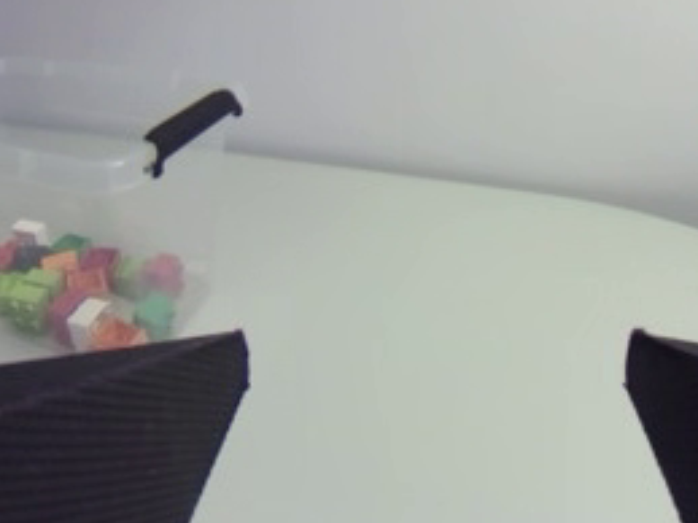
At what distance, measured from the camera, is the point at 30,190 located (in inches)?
13.46

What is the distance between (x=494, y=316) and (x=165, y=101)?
0.329 m

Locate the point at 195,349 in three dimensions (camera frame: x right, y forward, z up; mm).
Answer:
(-23, 88, -13)

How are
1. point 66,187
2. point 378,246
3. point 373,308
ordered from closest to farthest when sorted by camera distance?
point 66,187, point 373,308, point 378,246

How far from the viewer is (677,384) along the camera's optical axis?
8.0cm

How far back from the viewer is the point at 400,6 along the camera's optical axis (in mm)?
669

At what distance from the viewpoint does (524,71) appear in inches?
26.71

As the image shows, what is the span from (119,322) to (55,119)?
23.4 cm

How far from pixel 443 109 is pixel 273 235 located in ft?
0.892

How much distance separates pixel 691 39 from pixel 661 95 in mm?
81

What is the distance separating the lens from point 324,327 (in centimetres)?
49.4

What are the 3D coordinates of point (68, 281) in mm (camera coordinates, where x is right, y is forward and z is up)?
(-189, 383, -18)

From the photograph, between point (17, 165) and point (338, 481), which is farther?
point (338, 481)

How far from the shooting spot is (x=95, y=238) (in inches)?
13.88

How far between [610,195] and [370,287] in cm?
38.4

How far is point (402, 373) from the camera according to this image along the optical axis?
0.451 metres

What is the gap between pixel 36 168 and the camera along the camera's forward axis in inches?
12.50

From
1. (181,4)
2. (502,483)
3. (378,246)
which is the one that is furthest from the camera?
(181,4)

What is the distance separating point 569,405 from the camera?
0.421 metres

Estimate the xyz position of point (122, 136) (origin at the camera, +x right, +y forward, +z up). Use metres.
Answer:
(-0.198, 0.498, 0.102)

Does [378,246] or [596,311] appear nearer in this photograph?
[596,311]

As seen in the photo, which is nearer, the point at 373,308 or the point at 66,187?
the point at 66,187

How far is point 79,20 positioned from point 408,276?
589 mm
